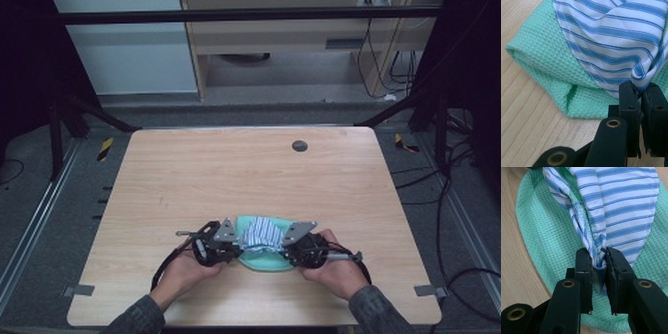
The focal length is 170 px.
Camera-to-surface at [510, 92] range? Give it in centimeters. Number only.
14.4
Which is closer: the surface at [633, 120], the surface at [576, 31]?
surface at [633, 120]
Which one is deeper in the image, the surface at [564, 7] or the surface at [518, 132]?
surface at [518, 132]
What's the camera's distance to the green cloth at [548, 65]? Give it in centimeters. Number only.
10.4
